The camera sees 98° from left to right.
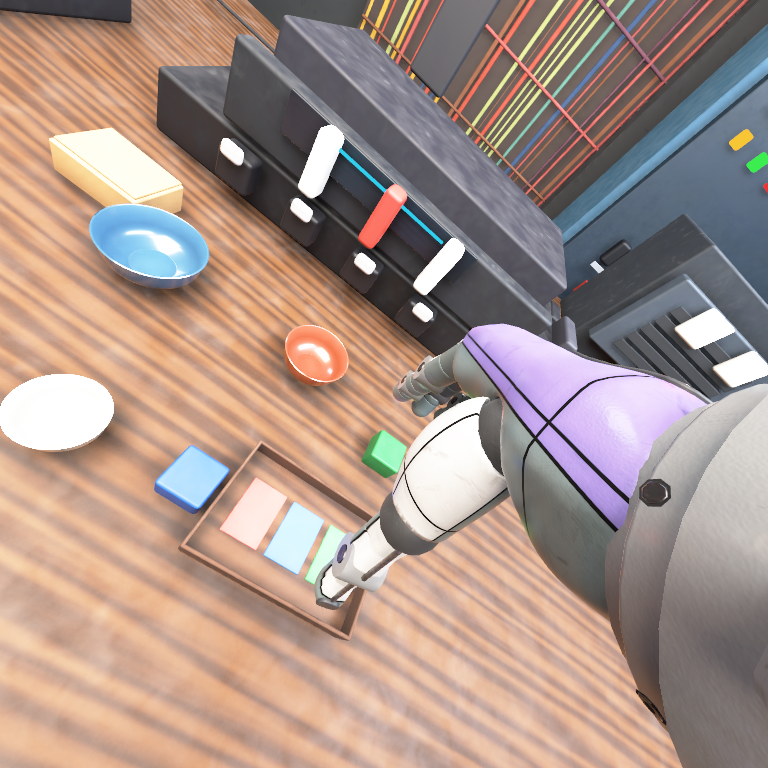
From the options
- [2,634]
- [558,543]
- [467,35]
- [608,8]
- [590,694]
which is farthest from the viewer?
[608,8]

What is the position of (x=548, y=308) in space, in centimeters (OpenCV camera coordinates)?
(47.5, -21.8, 95.3)

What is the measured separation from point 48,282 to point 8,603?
32.9cm

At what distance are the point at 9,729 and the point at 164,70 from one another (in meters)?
0.802

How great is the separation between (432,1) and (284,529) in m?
2.712

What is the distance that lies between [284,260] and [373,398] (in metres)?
0.305

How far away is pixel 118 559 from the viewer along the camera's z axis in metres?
0.305

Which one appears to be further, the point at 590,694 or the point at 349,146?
the point at 590,694

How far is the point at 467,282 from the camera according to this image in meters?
0.571

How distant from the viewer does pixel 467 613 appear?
0.470 meters

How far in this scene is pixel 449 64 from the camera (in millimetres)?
776

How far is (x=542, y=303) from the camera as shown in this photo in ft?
2.269

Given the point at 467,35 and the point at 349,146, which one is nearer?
the point at 349,146

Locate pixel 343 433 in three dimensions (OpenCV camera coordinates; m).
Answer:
(-0.062, 0.075, 0.501)

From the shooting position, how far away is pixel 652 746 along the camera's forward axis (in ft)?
1.758

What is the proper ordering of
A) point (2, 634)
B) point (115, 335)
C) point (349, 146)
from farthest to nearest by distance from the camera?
point (349, 146), point (115, 335), point (2, 634)

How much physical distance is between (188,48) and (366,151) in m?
0.666

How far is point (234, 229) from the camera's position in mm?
577

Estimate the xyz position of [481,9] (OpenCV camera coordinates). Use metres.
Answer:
(0.208, -0.800, 0.704)

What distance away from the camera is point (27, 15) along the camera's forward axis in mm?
554

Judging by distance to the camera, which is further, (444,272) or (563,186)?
(563,186)

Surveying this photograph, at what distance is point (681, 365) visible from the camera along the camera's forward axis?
103.4 cm

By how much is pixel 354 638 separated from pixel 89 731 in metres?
0.231
